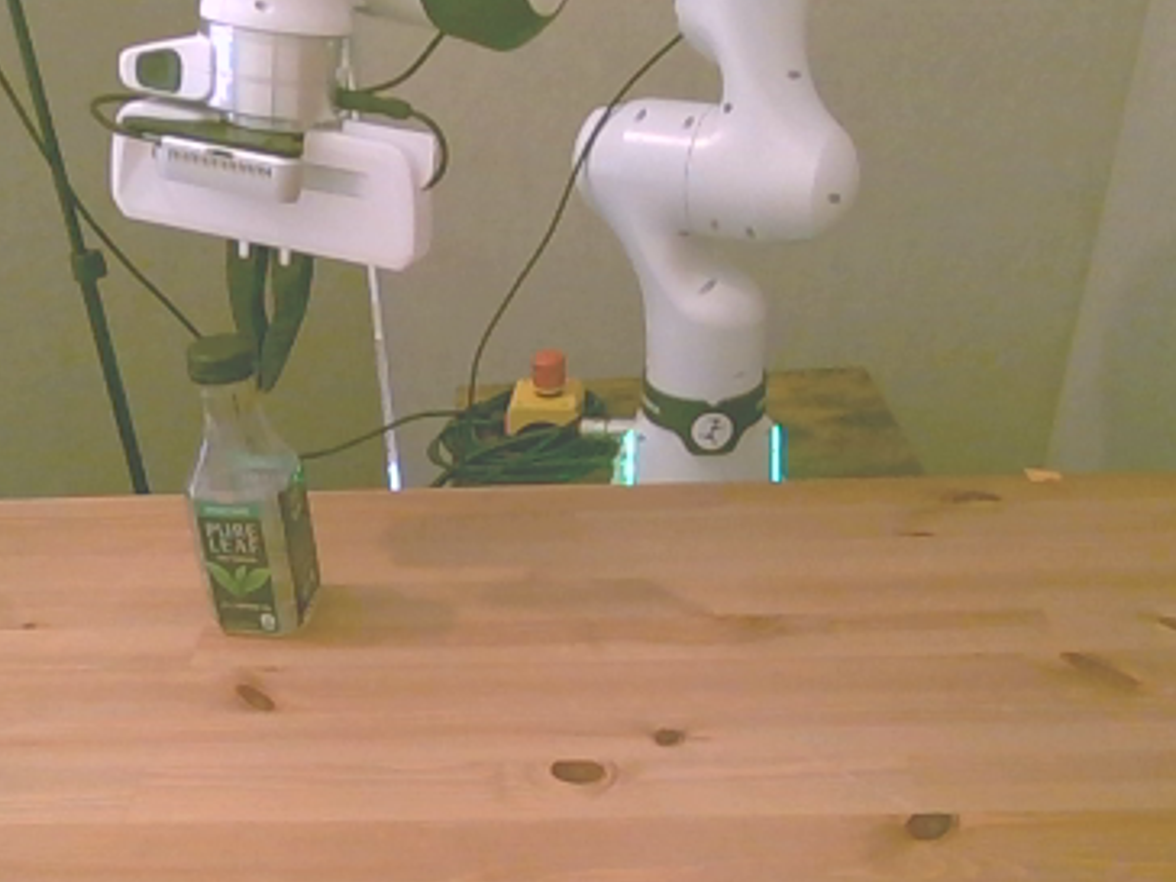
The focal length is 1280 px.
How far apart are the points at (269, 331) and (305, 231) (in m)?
0.076
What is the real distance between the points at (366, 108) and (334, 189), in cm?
5.0
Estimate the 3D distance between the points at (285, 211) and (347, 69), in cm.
9.0
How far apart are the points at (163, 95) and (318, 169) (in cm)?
9.9
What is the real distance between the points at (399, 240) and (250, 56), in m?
0.129
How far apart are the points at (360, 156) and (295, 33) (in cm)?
7.4
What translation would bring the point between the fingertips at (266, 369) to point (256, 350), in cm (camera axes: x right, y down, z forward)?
-0.3, -1.0, -1.5
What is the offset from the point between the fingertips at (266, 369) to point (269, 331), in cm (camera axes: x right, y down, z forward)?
0.7, -2.0, -2.7
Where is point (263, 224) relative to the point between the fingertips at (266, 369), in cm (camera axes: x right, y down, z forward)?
1.1, -7.8, -6.8
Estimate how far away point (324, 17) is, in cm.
71.6
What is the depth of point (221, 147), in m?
0.771
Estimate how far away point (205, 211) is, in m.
0.790
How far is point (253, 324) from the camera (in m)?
0.826
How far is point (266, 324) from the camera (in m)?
0.823
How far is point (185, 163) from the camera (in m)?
0.779
